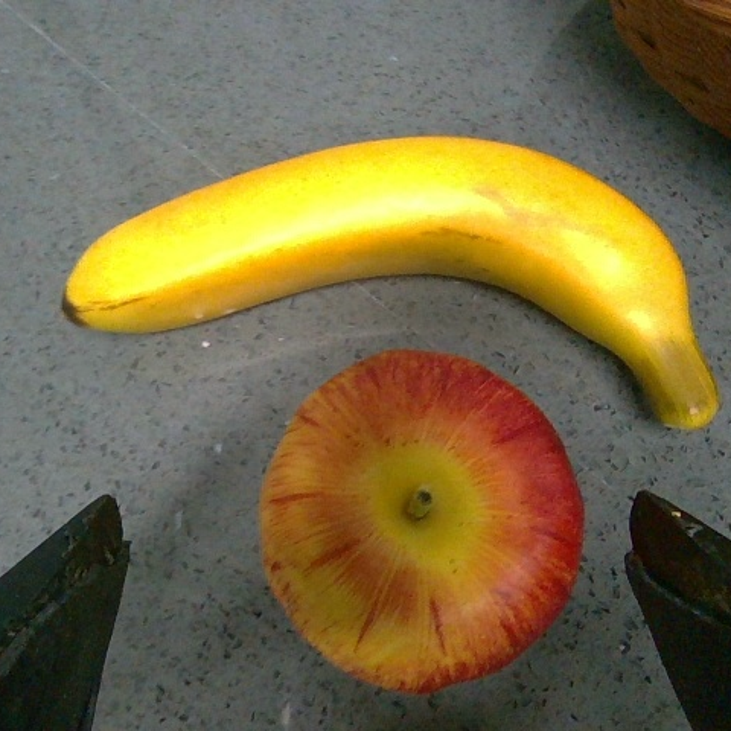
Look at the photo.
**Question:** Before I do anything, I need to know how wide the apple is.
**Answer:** A grasp on the apple requires a jaw opening of about 0.060 meters.

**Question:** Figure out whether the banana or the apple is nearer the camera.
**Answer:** Looking at the apple and the banana, what sits nearer the lens is the apple.

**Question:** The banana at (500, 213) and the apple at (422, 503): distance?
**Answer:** Measured in 3D, the distance from the banana at (500, 213) to the apple at (422, 503) is 0.096 meters.

